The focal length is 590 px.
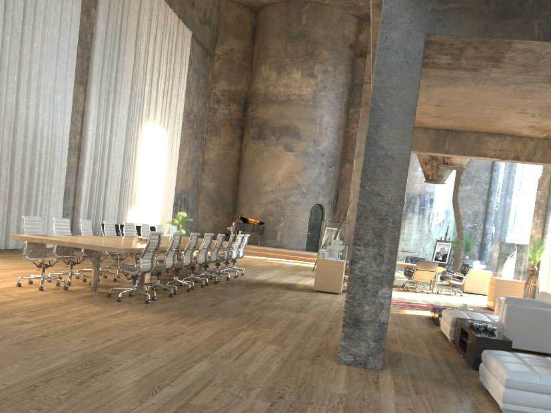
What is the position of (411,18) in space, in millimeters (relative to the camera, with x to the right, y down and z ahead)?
(1292, -1774, 5789)

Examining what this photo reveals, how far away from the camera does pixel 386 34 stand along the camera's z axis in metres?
5.82

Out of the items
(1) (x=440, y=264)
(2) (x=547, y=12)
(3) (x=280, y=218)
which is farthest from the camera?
(3) (x=280, y=218)

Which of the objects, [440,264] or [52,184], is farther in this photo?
[440,264]

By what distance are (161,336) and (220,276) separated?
297 inches

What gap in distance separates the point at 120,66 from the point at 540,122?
40.0 feet

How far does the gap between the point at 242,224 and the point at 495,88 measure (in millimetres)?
17412

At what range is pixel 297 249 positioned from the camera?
89.5ft

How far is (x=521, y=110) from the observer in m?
10.7

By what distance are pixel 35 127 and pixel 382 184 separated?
35.8 ft

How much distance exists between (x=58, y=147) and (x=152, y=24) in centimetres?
706

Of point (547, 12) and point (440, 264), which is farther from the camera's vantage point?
point (440, 264)

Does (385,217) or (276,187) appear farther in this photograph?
(276,187)

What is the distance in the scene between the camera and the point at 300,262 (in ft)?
77.6

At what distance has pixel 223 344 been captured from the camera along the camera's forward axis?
6.02 metres

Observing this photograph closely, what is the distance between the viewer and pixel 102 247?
7.79m

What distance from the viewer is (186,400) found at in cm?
400

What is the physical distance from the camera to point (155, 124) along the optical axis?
21413 millimetres

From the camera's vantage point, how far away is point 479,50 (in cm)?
603

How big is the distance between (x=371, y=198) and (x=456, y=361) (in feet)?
7.49

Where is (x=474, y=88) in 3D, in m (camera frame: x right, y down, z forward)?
(3.19, -1.87, 9.65)

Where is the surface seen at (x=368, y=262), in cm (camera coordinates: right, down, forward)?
(92, 55, 572)

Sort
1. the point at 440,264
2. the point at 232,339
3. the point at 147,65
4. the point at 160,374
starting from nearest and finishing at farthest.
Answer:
1. the point at 160,374
2. the point at 232,339
3. the point at 147,65
4. the point at 440,264
